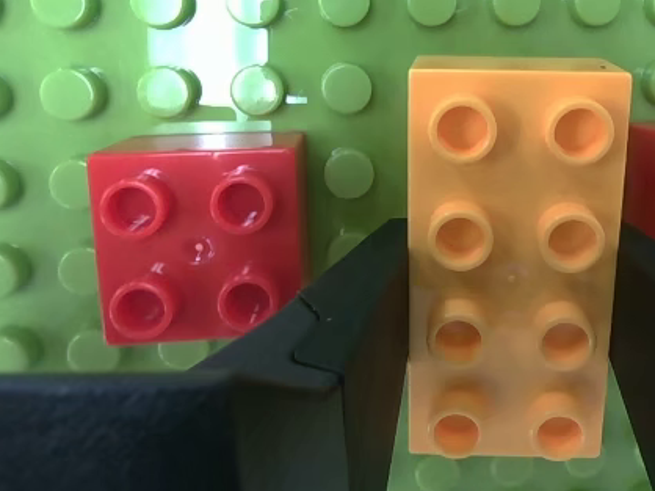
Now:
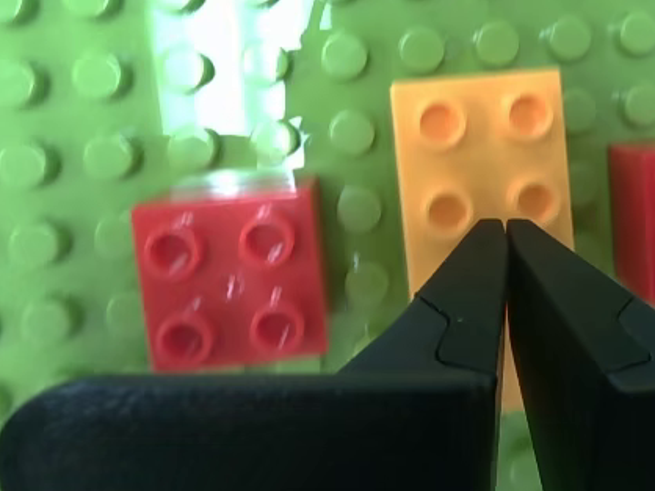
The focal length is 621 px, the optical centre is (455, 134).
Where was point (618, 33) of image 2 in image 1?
[650, 0]
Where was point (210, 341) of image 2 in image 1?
[172, 311]
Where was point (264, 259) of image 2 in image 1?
[238, 223]
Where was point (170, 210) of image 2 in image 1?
[132, 161]
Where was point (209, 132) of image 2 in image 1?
[185, 75]
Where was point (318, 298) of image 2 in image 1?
[297, 271]
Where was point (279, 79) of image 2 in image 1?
[268, 20]
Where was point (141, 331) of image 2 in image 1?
[98, 291]
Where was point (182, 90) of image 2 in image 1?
[157, 24]
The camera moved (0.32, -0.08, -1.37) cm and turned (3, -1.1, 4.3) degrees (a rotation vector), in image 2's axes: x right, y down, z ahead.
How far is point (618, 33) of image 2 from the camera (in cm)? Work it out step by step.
Same point in image 1: (650, 0)
Lens distortion: small
Without the rotation = (650, 0) rotated by (-3, 1.1, -4.3) degrees = (652, 18)
Disparity in x = 652 - 618 = 34 px
Pixels from centre = 652 - 455 = 197 px
Depth = (focal length · move right - pixels from centre · move ahead) / disparity = (621 · 0.32 - 197 · (-1.37)) / 34 = (198.72 - (-269.89)) / 34 = 468.61 / 34 = 13.8 cm
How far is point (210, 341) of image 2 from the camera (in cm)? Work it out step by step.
Same point in image 1: (172, 311)
Lens distortion: small
Without the rotation = (172, 311) rotated by (-3, 1.1, -4.3) degrees = (197, 366)
Disparity in y = 366 - 341 = 25 px
Pixels from centre = 366 - 134 = 232 px
Depth = (focal length · move down - pixels from centre · move ahead) / disparity = (621 · (-0.08) - 232 · (-1.37)) / 25 = (-49.68 - (-317.84)) / 25 = 268.16 / 25 = 10.7 cm
